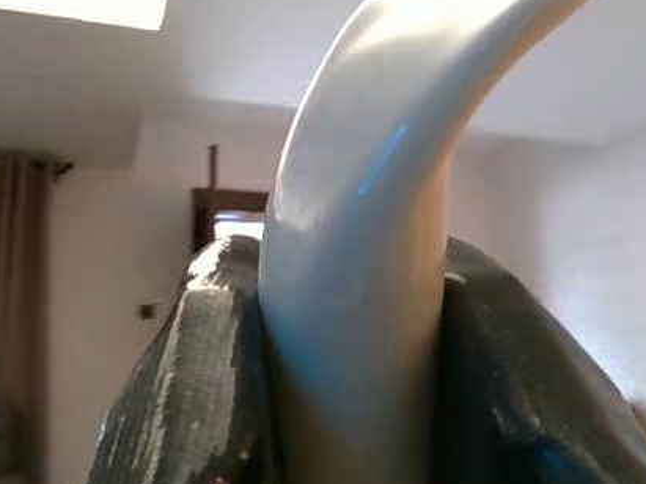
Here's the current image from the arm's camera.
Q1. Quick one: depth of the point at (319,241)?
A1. Approximately 2.6 in.

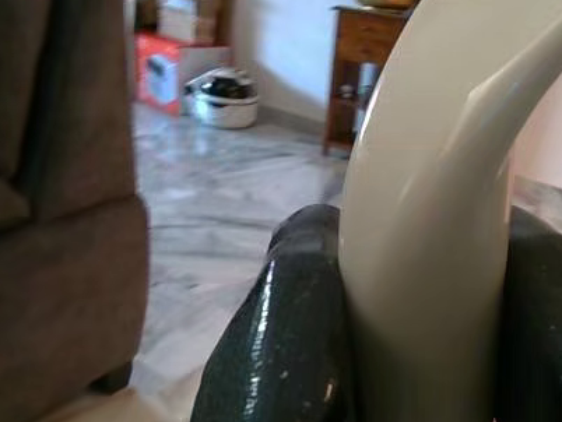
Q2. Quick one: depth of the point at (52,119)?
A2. Approximately 34.7 in.

